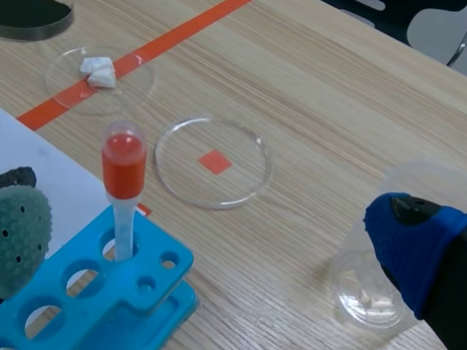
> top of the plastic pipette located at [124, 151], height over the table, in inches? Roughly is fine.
Its top is 6 inches up.
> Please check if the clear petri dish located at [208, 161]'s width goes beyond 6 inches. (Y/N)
N
